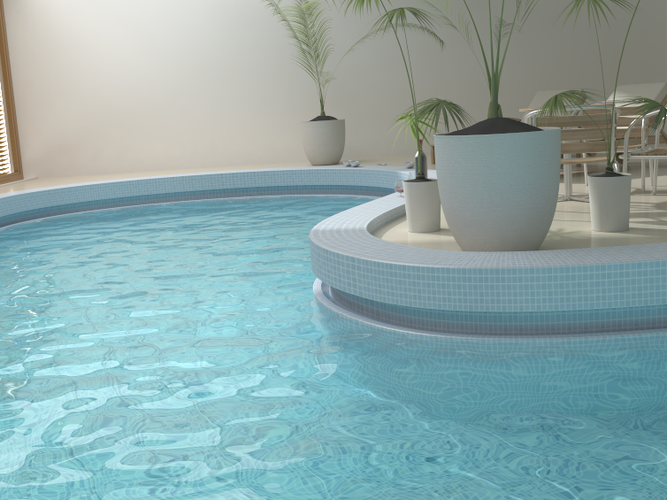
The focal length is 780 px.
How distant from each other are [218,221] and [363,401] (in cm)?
532

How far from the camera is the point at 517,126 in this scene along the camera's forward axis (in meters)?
4.03

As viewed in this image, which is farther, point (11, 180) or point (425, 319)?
point (11, 180)

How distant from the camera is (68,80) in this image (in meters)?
12.2

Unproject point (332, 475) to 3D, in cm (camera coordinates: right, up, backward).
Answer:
(0, -67, -237)

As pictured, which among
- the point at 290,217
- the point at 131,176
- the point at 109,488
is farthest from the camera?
the point at 131,176

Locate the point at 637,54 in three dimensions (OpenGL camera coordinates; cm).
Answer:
(473, 304, -1211)

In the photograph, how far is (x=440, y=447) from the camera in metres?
2.51

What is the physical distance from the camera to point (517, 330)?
11.9 ft

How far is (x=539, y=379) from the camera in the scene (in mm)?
3044

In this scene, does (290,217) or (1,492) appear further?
(290,217)

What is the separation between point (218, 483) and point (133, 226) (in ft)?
19.9

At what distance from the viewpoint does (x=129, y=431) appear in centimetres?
279

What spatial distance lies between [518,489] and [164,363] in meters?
1.83

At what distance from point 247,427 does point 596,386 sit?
1292mm

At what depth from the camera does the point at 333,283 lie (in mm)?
4199

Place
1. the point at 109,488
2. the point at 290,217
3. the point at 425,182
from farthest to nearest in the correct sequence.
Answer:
the point at 290,217 > the point at 425,182 > the point at 109,488

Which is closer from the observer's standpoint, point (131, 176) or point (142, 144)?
point (131, 176)

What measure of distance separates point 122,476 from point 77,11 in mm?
11043

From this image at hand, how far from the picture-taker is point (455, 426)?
2663 mm

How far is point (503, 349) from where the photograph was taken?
3426 mm

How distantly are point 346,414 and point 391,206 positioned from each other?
3.07m

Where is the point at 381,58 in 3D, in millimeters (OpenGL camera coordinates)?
(753, 2983, -12132)
